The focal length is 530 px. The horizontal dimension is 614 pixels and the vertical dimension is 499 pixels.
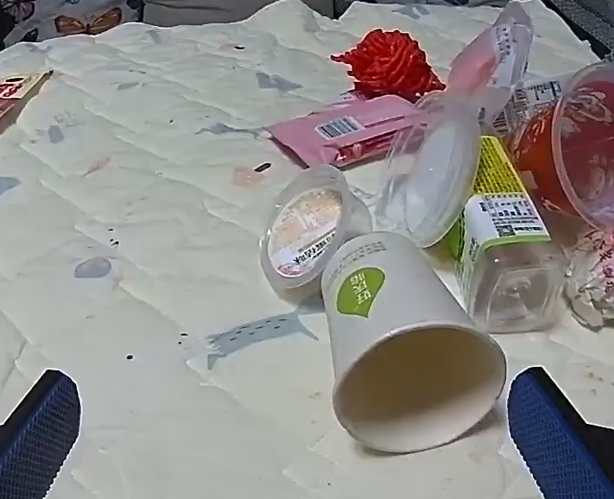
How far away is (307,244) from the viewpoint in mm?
283

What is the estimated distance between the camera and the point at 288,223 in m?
0.297

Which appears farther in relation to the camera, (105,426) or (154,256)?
(154,256)

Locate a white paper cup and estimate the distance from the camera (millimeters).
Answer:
(403, 354), 196 millimeters

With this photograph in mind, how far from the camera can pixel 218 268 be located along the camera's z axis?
0.992 feet

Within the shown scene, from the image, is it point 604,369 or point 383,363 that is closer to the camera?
point 383,363

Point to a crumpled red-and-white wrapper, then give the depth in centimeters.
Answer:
(606,281), 24.4 centimeters

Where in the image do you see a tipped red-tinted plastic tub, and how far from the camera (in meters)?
(602, 146), 0.294 meters

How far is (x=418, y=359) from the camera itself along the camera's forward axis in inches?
7.95

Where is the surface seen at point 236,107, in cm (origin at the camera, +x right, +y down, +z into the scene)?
(-6.1, -12.3, 44.9)

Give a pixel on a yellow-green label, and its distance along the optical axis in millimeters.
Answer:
[506,242], 237 millimeters

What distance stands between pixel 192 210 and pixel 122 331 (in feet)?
0.347

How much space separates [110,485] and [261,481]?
0.213 ft

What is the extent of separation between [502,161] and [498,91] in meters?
0.099

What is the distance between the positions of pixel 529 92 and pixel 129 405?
331 millimetres

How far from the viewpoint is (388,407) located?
21.1cm

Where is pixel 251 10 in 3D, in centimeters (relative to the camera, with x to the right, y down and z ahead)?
(-16.1, -70.7, 146.2)

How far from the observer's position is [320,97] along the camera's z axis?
18.28 inches

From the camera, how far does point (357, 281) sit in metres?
0.218

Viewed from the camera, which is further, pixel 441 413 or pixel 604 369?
pixel 604 369

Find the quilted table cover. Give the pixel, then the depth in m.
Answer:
(119, 242), 0.323 m

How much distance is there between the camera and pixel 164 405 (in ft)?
0.769

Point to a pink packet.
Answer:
(342, 134)
